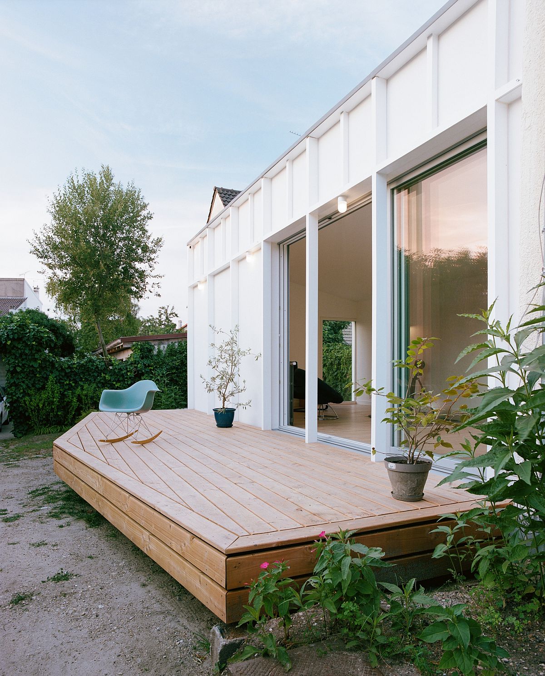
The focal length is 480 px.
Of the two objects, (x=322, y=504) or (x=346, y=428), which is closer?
(x=322, y=504)

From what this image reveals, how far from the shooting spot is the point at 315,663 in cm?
170

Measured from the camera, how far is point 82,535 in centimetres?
392

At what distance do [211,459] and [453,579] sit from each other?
2283mm

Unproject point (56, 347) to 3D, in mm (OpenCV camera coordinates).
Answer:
(-4801, 212, 10719)

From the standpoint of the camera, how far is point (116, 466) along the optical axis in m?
4.03

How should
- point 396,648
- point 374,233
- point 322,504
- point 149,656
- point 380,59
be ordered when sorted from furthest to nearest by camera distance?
point 380,59
point 374,233
point 322,504
point 149,656
point 396,648

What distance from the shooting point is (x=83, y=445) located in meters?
5.09

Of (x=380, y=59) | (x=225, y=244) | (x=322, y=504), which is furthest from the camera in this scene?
(x=380, y=59)

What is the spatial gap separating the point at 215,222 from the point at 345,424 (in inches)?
161

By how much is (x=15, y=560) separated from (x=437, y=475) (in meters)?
3.03

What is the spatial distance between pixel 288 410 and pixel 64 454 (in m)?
2.79

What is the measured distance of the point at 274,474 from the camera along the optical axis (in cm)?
358

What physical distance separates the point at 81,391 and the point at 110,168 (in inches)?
302

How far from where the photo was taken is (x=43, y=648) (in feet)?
7.31

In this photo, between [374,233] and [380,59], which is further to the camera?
[380,59]

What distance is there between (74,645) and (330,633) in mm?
1248

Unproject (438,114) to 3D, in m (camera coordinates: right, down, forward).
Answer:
(1.18, -1.59, 3.42)

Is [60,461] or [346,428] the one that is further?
[346,428]

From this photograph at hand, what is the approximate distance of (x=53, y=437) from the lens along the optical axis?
9.33m

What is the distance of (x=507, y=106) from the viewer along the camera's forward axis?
9.48ft

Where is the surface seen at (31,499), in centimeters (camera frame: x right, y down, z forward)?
(-254, 170, 506)

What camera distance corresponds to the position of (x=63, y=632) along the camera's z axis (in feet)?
7.80
